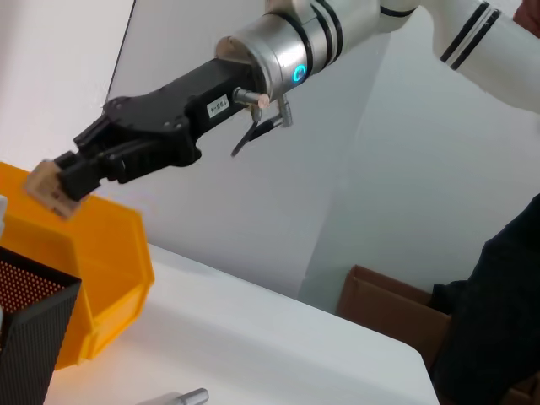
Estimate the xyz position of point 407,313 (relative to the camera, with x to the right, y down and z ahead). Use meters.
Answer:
(0.650, 0.493, 2.344)

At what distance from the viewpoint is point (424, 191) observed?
2.484m

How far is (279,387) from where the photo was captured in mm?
505

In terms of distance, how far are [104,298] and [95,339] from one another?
0.305 ft

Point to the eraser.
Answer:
[48, 186]

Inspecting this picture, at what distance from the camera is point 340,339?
68.2cm

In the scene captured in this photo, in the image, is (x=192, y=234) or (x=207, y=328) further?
(x=192, y=234)

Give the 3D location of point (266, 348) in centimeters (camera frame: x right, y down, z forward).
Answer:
(0.2, 16.1, 57.9)

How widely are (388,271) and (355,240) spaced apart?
8.83 inches

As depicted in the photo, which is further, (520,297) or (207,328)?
(520,297)

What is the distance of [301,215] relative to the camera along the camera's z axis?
32.37 inches

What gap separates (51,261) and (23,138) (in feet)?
1.156

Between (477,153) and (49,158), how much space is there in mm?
2145

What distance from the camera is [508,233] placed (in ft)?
3.653

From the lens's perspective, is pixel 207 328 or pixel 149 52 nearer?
pixel 207 328

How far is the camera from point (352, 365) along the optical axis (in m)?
0.615

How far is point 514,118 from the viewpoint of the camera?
238.5 centimetres

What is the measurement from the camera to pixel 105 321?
40.6cm
